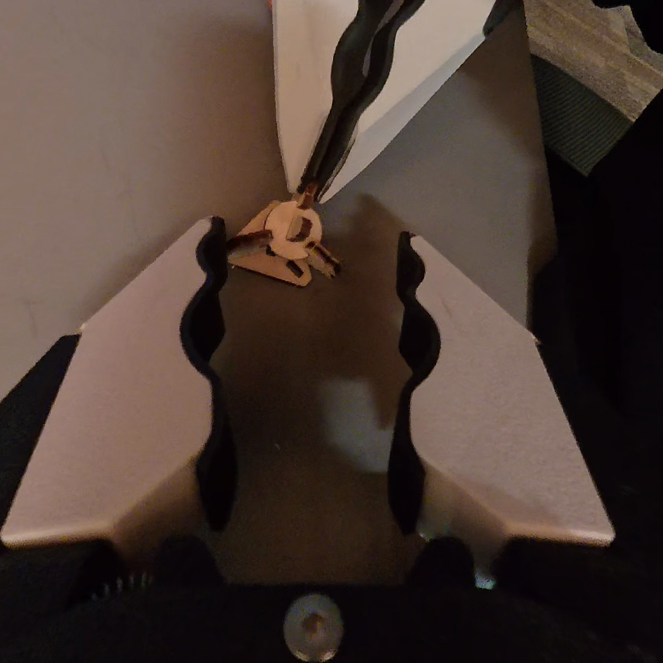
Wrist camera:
Give the 3D distance separating the spot at (462, 408) and the spot at (319, 167). Roughly 8.8 centimeters.
Give the 3D distance separating the spot at (468, 199) and the spot at (487, 125). Roughly 4.7 centimeters.
Give the 3D distance separating the spot at (184, 48) and the spot at (651, 336). Roughly 18.6 centimeters.
Would you say the spot at (468, 199) sits under 10 centimeters away from the camera? (Y/N) N
Give the depth of the spot at (319, 167) relative to the camera. Looks like 14.2 centimeters.
What distance separates the spot at (462, 408) from the camera? 8.1 centimeters from the camera.
